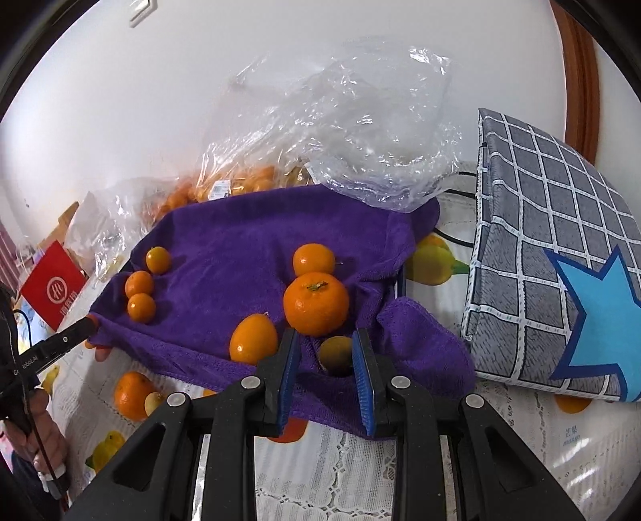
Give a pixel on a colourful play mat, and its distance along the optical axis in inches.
The camera can't see the colourful play mat from here.

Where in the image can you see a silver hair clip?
I don't see a silver hair clip.

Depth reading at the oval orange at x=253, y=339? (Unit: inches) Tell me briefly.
Roughly 5.5 in.

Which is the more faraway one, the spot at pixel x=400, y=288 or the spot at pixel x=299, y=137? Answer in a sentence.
It would be the spot at pixel x=299, y=137.

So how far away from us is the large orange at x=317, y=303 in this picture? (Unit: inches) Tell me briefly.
Approximately 5.7 in.

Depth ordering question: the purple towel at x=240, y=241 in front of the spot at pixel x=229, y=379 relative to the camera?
nope

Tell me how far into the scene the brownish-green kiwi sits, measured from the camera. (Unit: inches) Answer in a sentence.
The camera is 5.3 in from the brownish-green kiwi.

